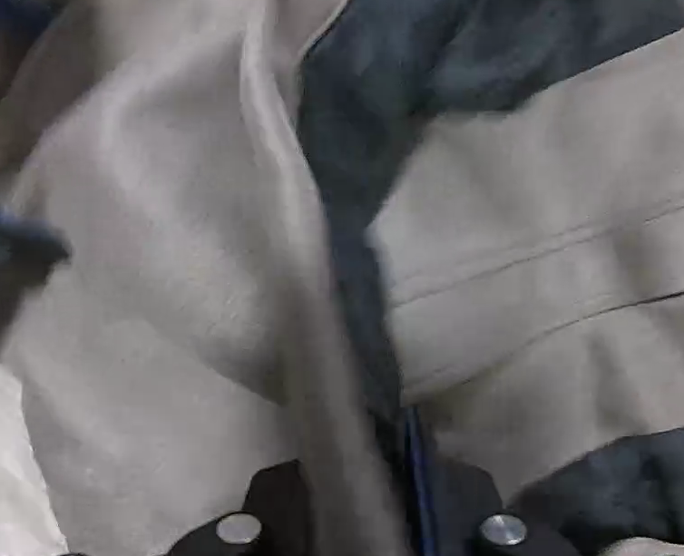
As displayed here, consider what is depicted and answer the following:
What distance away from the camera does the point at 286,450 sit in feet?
0.513

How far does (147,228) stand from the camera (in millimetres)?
160

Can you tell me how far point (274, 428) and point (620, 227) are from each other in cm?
12.7

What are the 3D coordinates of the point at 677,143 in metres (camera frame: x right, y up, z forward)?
(0.115, 0.047, 0.162)

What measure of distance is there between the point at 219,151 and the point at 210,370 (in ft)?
0.220

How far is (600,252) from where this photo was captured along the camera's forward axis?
165 millimetres

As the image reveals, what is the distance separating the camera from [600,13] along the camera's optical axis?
16.5 centimetres

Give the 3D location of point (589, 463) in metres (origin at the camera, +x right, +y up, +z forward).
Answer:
(0.081, -0.062, 0.162)

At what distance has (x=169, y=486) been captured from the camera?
0.155m

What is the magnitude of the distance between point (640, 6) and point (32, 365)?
24.9 centimetres

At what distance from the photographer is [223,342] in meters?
0.162

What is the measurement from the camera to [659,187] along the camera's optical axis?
0.530 feet

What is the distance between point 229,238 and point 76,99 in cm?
7.3

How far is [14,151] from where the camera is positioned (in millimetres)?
169

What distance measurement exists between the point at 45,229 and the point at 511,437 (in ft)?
0.547

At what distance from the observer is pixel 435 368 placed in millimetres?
165

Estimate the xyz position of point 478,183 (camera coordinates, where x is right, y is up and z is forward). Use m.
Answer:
(0.043, 0.030, 0.170)
